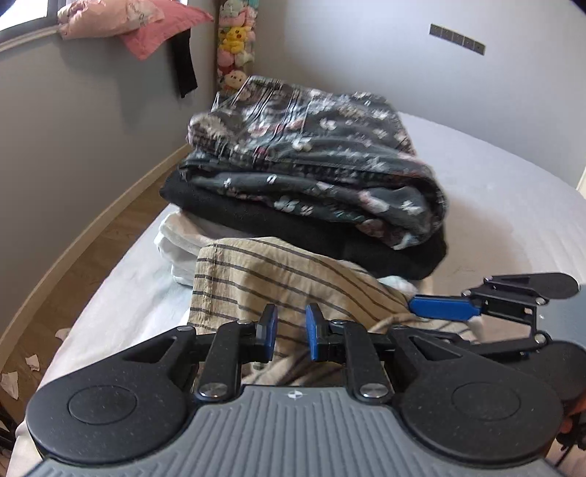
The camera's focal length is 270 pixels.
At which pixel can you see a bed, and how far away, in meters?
(513,205), 0.550 metres
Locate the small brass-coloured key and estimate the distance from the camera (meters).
I can't answer that: there isn't a small brass-coloured key in the photo.
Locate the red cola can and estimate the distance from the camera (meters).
I can't see the red cola can here.
